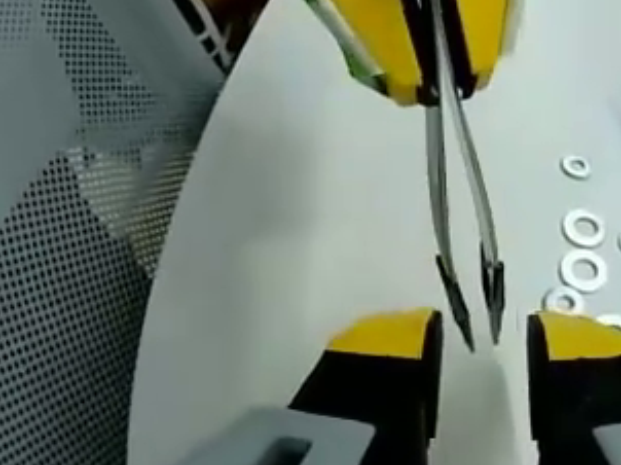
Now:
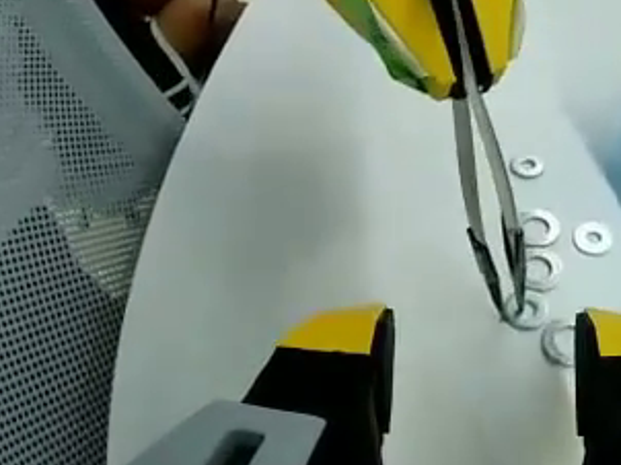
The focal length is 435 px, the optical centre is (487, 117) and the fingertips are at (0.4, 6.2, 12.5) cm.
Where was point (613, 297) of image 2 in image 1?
out of view
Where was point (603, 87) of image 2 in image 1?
out of view
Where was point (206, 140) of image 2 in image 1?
[237, 112]
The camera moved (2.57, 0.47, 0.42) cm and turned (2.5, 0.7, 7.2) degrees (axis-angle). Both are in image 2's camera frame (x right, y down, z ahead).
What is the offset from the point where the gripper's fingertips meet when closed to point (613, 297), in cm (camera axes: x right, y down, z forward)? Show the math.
Match in image 1: out of view, so can't triangulate
Depth ≈ 14.7 cm
Right of the camera ≈ 4.7 cm
Down from the camera ≈ 6.7 cm
Offset = (right, down, depth) - fingertips = (4.7, 6.7, 14.7) - (0.4, 6.2, 12.5) = (4.3, 0.5, 2.2) cm
Between the fingers? no
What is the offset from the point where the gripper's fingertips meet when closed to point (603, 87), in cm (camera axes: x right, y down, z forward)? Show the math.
Match in image 1: out of view, so can't triangulate
Depth ≈ 25.9 cm
Right of the camera ≈ 7.1 cm
Down from the camera ≈ -1.8 cm
Offset = (right, down, depth) - fingertips = (7.1, -1.8, 25.9) - (0.4, 6.2, 12.5) = (6.7, -8.0, 13.4) cm
Between the fingers? no
